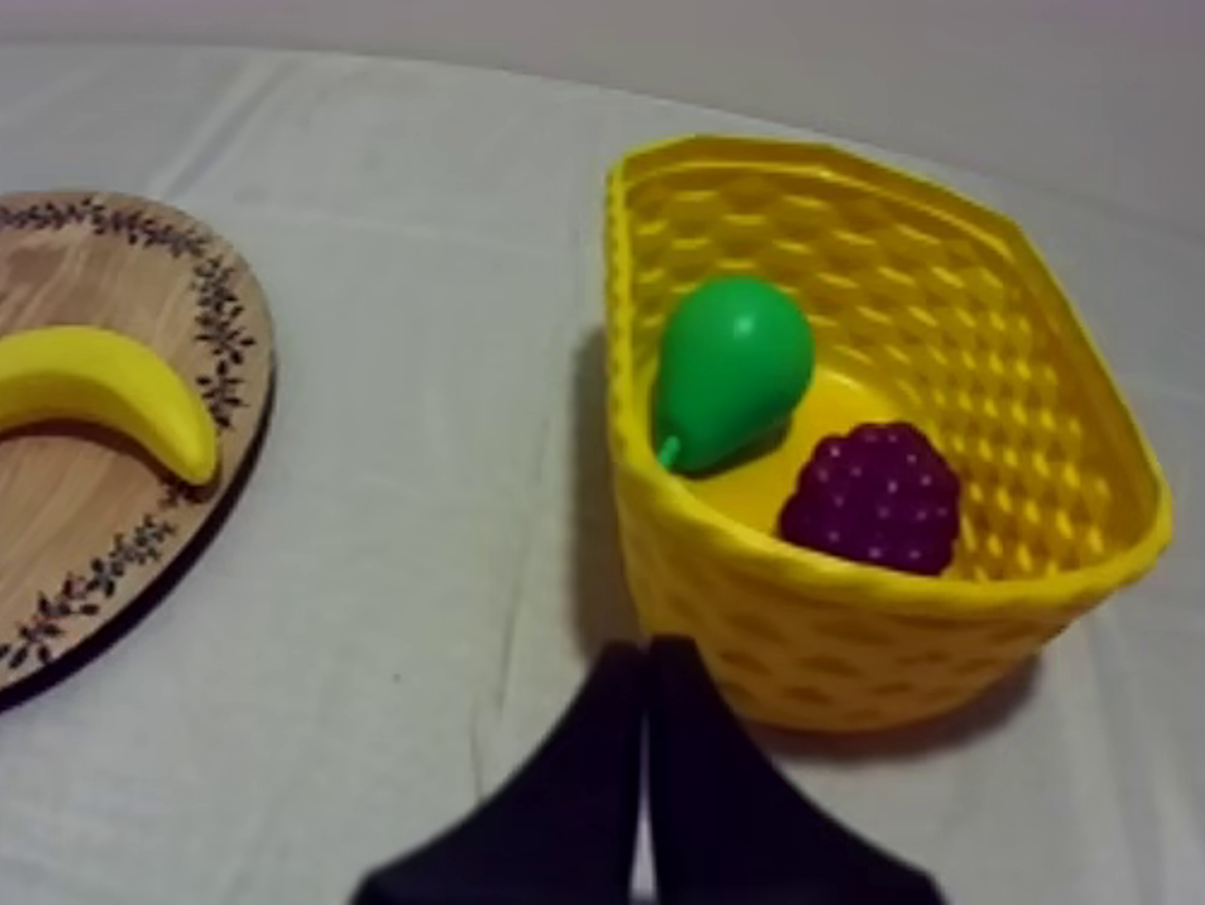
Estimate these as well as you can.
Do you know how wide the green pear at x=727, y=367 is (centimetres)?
5.8 cm.
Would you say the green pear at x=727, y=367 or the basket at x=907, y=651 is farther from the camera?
The green pear.
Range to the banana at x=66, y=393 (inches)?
11.5 in.
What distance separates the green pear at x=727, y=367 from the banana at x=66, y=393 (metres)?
0.252 m.
